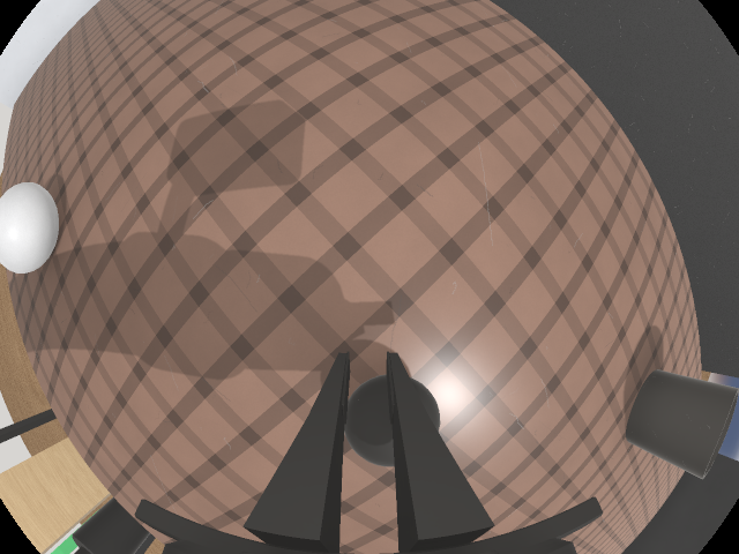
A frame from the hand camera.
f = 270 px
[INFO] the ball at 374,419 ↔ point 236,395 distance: 75 millimeters
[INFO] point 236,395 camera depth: 112 millimeters
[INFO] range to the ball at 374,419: 82 millimeters
